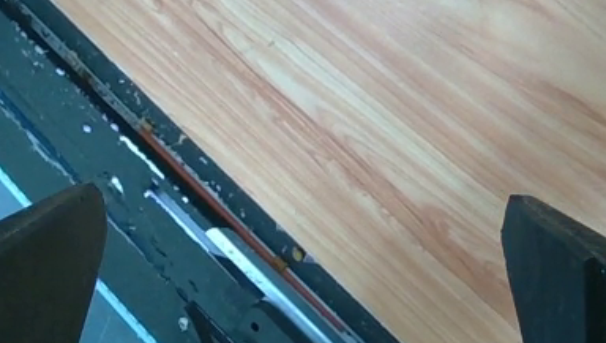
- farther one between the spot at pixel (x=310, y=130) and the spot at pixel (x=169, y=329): The spot at pixel (x=169, y=329).
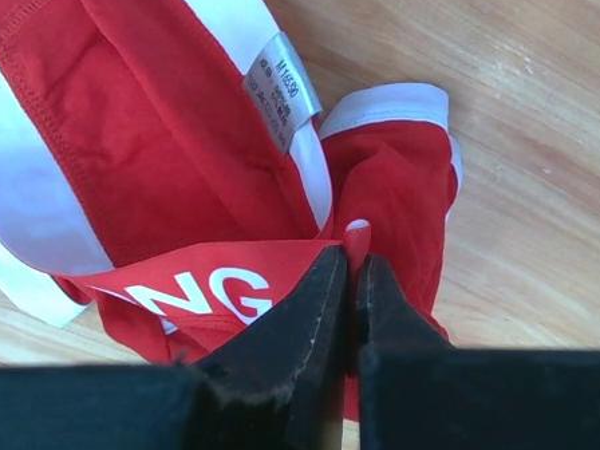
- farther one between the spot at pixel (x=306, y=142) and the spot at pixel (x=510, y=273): The spot at pixel (x=510, y=273).
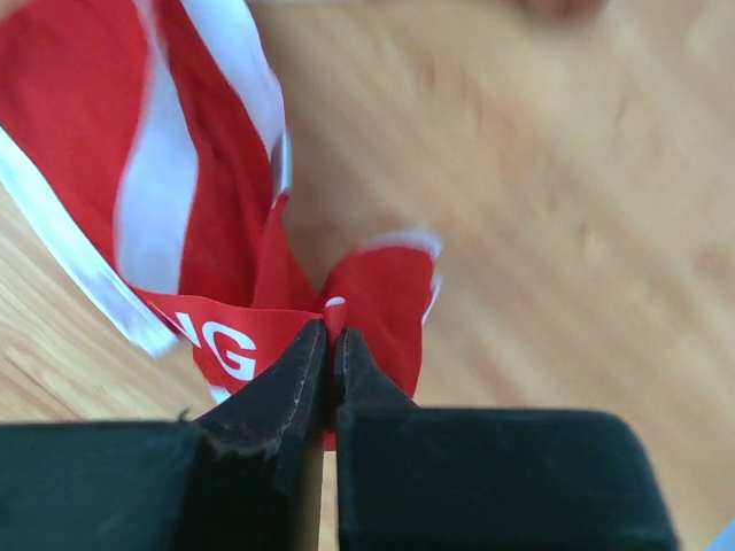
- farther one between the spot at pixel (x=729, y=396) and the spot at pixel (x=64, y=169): The spot at pixel (x=729, y=396).
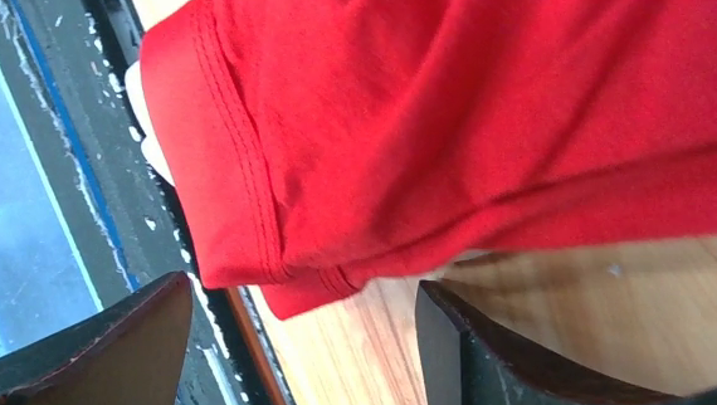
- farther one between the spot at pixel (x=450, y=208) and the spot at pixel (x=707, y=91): The spot at pixel (x=450, y=208).
